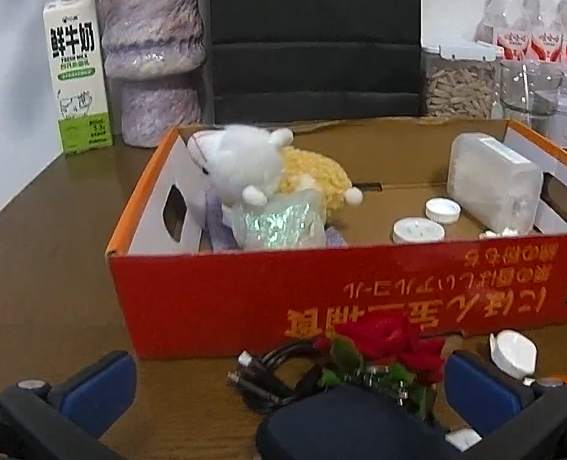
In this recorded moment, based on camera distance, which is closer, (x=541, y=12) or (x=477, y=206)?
(x=477, y=206)

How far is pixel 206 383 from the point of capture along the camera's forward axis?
0.251 m

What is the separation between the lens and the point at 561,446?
79mm

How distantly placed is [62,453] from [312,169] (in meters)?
0.307

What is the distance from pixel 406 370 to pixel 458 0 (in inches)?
24.35

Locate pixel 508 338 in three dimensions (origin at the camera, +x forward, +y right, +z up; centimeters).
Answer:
(24.6, 12.6, -6.1)

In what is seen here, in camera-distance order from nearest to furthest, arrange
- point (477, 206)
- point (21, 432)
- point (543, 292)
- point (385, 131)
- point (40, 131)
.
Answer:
1. point (21, 432)
2. point (543, 292)
3. point (477, 206)
4. point (385, 131)
5. point (40, 131)

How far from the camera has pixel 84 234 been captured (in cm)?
41.1

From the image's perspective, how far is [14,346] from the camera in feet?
0.905

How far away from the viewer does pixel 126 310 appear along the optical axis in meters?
0.246

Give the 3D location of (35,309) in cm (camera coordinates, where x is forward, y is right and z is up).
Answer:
(31.1, -17.7, -5.6)

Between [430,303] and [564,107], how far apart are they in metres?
0.478

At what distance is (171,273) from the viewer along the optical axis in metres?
0.234

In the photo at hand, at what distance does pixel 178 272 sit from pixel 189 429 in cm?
7.9

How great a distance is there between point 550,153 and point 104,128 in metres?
0.541

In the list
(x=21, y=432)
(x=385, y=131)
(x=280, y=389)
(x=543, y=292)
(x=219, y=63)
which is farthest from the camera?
(x=219, y=63)

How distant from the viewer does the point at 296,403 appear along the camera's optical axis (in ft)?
0.625

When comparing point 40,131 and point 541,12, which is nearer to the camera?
point 541,12

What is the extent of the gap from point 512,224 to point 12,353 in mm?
382

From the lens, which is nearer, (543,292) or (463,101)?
(543,292)

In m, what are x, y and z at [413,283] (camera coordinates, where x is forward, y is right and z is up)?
(0.244, 0.067, -0.027)

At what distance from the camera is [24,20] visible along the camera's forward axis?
628 mm

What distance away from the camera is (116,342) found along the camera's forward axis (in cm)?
28.1
